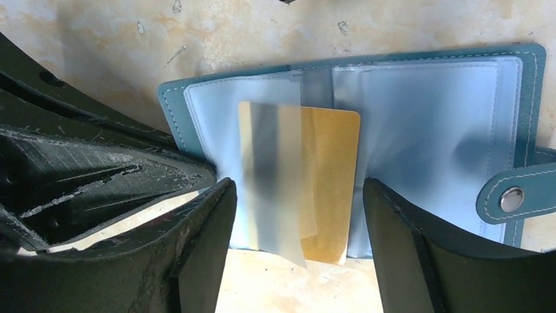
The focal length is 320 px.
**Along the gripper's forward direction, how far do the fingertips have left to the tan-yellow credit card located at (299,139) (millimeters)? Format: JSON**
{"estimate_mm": 10}

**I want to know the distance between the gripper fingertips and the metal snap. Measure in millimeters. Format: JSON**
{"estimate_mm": 85}

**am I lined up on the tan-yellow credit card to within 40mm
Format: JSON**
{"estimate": true}

